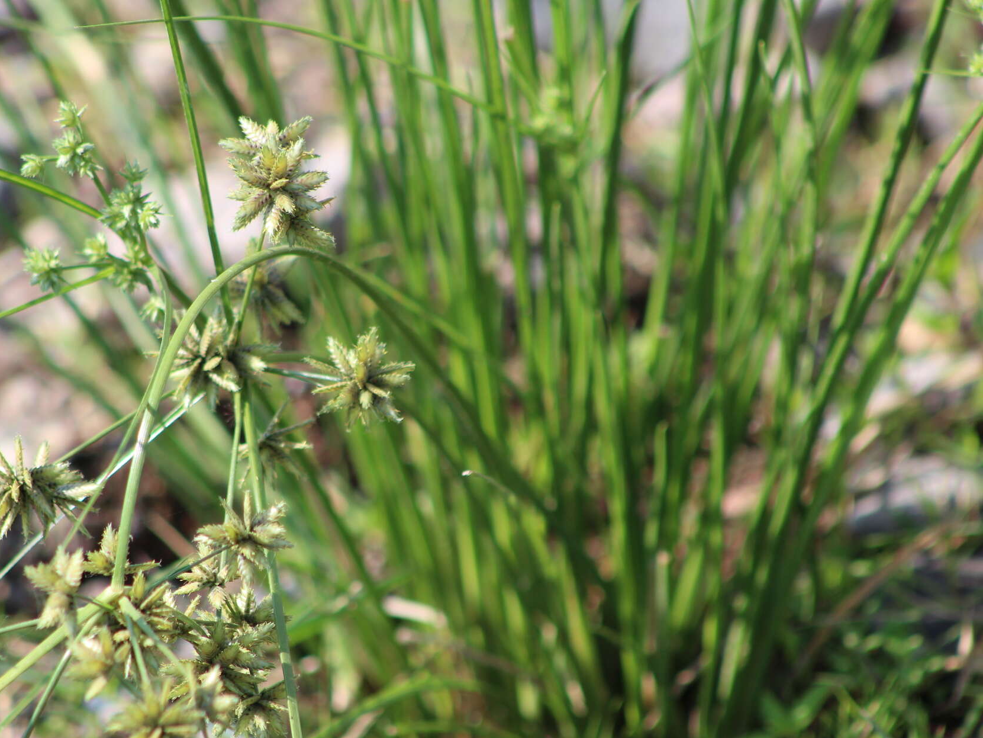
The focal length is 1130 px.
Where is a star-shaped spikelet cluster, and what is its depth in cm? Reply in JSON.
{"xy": [278, 182], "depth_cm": 13.8}
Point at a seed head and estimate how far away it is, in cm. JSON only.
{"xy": [28, 488], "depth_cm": 13.7}
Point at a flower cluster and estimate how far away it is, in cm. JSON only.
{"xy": [232, 545], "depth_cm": 13.4}
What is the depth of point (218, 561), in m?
0.139
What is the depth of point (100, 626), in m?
0.128
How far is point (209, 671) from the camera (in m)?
0.132
